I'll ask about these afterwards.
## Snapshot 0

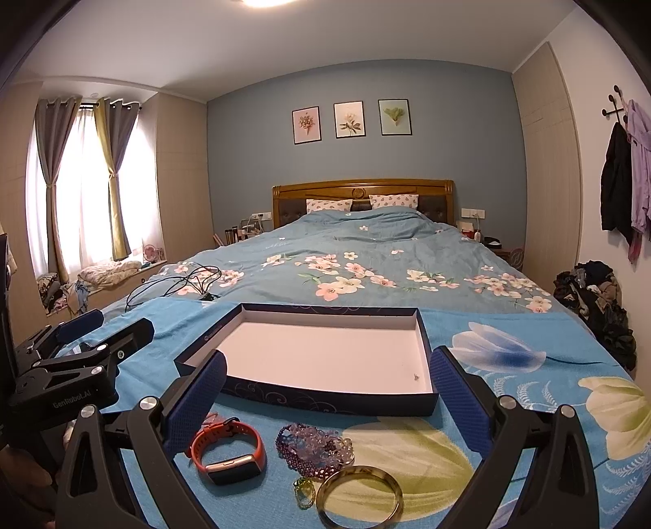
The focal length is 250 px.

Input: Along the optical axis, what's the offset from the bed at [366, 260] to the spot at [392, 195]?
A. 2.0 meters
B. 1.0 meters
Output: B. 1.0 meters
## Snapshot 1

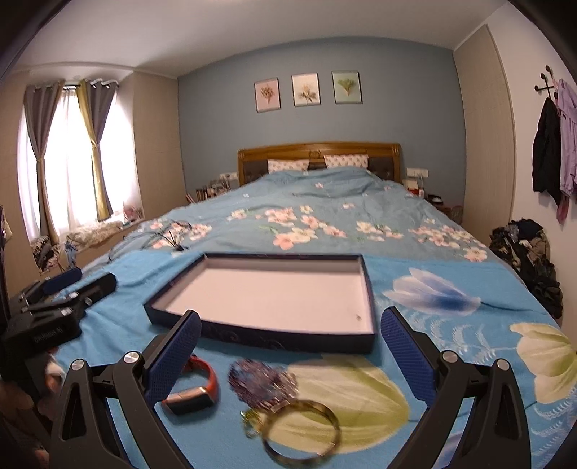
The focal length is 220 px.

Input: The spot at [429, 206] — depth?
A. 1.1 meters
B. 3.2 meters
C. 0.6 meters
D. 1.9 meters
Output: A. 1.1 meters
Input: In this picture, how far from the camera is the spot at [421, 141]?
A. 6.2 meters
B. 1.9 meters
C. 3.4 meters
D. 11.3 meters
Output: B. 1.9 meters
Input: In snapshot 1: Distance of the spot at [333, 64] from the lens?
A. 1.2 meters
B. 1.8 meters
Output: B. 1.8 meters
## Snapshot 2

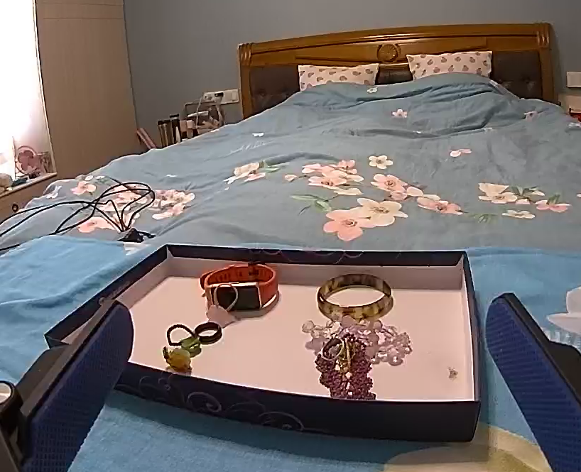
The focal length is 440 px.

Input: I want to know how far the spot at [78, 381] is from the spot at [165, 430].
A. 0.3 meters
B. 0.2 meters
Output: B. 0.2 meters
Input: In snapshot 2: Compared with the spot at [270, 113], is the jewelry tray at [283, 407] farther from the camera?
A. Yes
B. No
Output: B. No
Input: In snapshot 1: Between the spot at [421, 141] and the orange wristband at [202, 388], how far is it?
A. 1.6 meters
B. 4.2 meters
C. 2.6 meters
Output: C. 2.6 meters
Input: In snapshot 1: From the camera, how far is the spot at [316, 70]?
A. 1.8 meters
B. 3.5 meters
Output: A. 1.8 meters
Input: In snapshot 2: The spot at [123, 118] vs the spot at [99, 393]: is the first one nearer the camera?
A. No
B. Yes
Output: A. No
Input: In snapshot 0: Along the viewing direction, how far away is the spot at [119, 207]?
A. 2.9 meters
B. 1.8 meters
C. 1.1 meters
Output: B. 1.8 meters
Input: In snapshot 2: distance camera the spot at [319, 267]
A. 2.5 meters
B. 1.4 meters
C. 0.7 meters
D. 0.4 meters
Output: D. 0.4 meters
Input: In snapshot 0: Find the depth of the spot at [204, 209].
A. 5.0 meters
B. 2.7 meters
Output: B. 2.7 meters
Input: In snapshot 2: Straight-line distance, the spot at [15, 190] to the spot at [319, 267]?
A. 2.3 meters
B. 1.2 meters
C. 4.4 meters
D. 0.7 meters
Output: A. 2.3 meters
